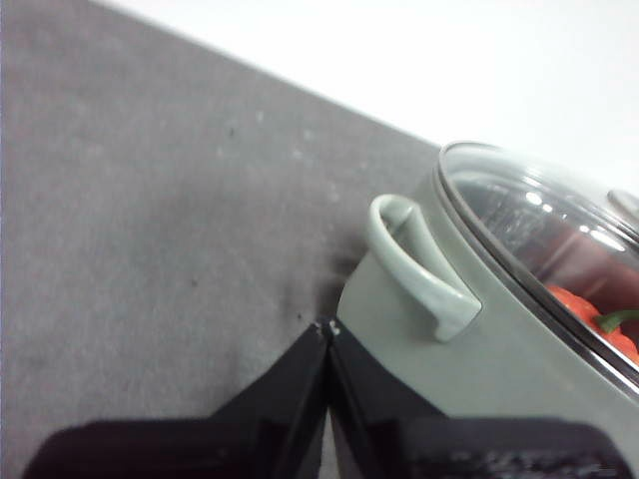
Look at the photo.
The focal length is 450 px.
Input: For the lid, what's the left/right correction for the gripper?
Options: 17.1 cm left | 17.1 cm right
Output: 17.1 cm right
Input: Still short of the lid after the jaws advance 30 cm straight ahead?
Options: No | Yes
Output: No
